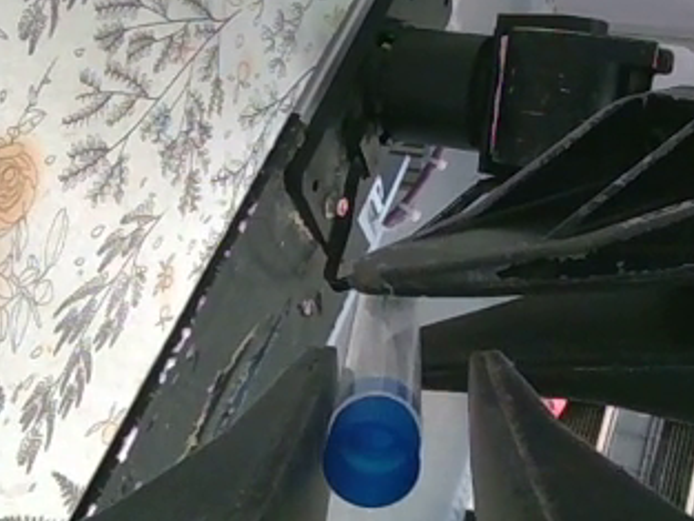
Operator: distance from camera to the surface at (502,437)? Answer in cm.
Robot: About 10.3 centimeters from the camera.
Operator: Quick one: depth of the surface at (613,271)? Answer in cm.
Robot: The camera is 16.1 centimeters from the surface at (613,271).
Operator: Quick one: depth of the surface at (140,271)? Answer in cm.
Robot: Estimated at 37.7 centimeters.
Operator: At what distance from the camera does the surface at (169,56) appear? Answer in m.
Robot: I'd say 0.370 meters.
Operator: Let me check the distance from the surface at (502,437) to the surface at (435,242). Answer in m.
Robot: 0.080 meters
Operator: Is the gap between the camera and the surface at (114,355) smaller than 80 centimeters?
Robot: yes
